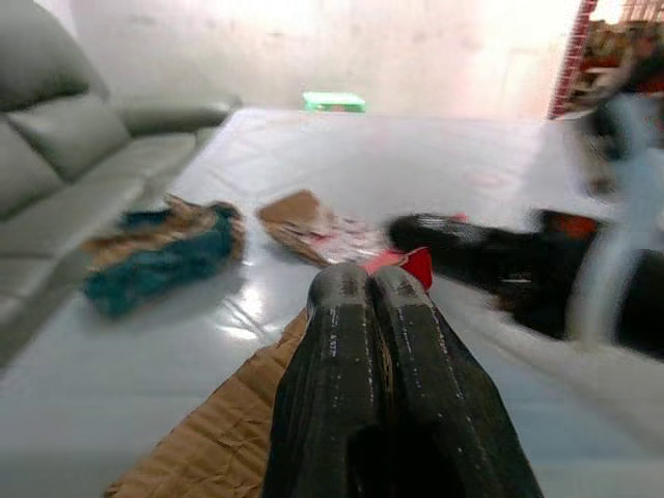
How much distance separates the camera from point (264,315)?
roughly 0.284 meters
Could you check which is nearer to the camera, point (164,274) or point (633,462)?
point (633,462)
the depth at point (574,411)?
roughly 0.221 meters
How much distance lies between point (269,232) and point (283,267), point to point?
roughly 0.041 meters
What's the z-distance of point (283,267) from the camera?
roughly 0.336 meters
How far into the scene is point (269,232), counting from the camera?
roughly 0.362 meters
